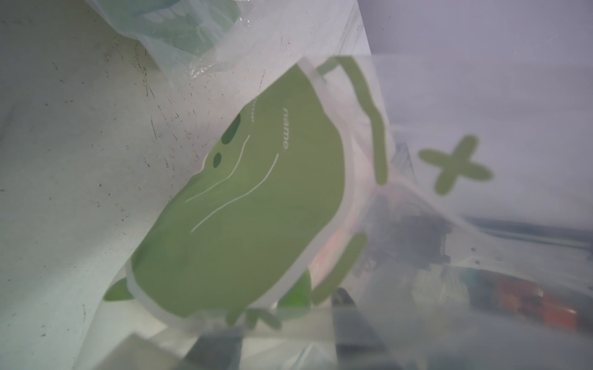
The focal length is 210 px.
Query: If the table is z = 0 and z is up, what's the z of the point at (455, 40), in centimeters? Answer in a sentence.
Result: Relative to the table, the height of the point at (455, 40) is 15 cm.
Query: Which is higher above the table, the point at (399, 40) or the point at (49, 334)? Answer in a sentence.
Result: Of the point at (399, 40) and the point at (49, 334), the point at (399, 40) is higher.
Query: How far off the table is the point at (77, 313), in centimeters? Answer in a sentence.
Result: The point at (77, 313) is 0 cm above the table.
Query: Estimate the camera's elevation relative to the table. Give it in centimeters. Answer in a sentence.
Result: The lens's height over the table is 24 cm.
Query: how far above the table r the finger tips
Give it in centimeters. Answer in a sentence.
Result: To bring its tips level with the table, the hand must descend 17 cm.
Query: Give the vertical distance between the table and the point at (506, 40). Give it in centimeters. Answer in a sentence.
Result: Relative to the table, the height of the point at (506, 40) is 22 cm.
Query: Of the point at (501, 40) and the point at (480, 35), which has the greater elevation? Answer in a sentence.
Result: The one that's higher is the point at (501, 40).
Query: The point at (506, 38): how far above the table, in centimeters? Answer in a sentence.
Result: The point at (506, 38) is 22 cm above the table.
